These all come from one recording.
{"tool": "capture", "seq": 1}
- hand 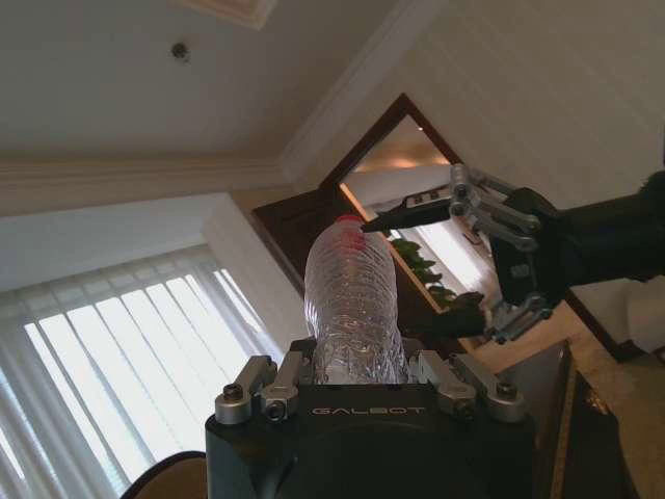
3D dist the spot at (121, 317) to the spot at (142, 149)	1.13 m
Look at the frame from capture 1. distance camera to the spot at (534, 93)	2.14 m
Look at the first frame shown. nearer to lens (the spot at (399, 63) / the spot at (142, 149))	The spot at (142, 149)
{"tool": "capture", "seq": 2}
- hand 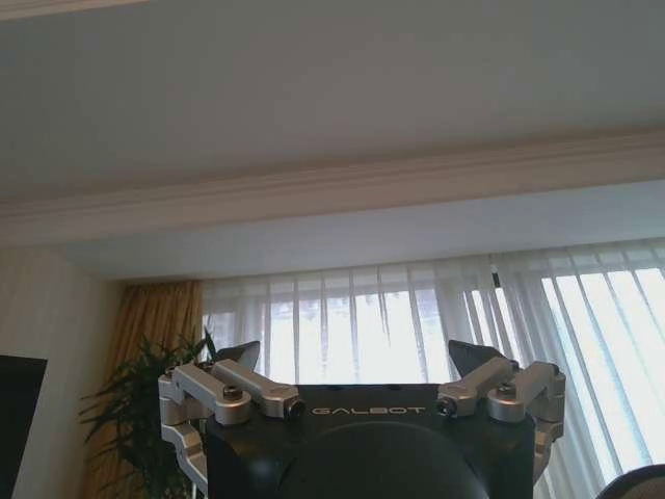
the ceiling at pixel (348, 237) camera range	2.21 m
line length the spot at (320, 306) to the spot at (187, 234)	1.00 m
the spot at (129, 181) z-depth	1.99 m
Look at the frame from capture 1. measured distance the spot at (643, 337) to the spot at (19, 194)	2.84 m
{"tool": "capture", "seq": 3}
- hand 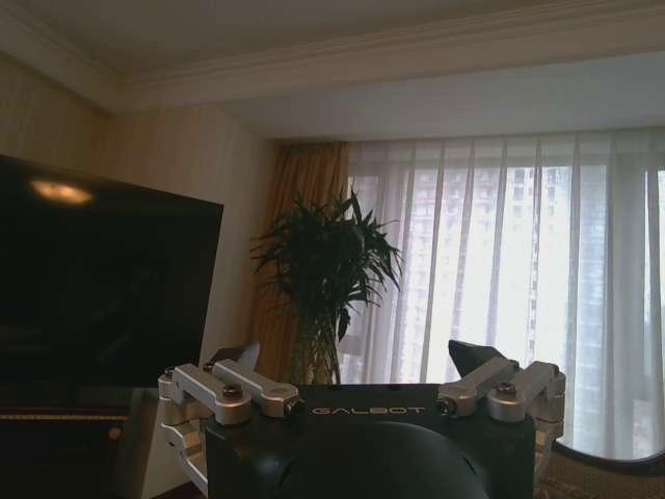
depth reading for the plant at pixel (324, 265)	1.88 m
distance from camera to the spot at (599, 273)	2.18 m
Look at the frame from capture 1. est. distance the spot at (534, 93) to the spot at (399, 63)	0.83 m
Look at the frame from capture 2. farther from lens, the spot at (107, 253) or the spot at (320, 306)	The spot at (320, 306)
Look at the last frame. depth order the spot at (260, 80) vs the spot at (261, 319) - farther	The spot at (261, 319)
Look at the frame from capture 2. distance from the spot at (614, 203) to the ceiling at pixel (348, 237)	1.35 m
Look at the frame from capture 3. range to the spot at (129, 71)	2.43 m
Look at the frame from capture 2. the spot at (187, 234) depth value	2.03 m
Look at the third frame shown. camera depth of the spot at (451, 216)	2.53 m
